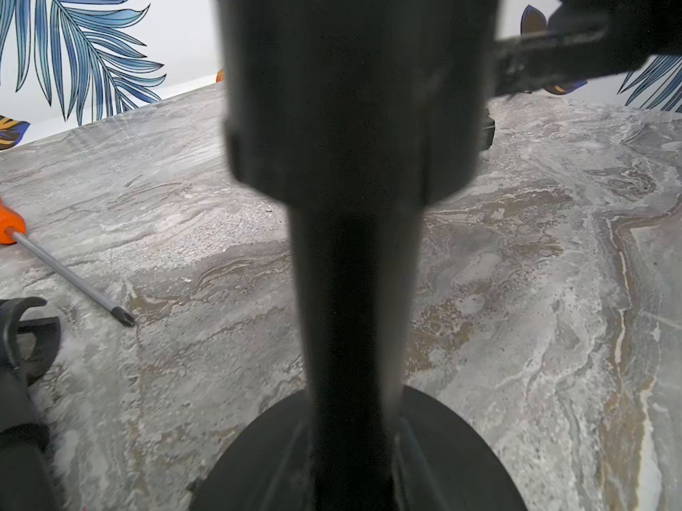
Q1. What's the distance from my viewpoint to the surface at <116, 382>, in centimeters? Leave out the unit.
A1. 17.9

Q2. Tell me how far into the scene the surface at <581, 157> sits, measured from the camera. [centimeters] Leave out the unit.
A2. 30.8

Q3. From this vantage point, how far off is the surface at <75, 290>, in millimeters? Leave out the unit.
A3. 231

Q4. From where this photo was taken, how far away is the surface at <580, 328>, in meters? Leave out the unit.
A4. 0.179

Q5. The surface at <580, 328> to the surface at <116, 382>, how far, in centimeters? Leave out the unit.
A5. 22.6

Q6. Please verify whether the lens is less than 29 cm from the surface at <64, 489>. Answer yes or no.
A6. yes

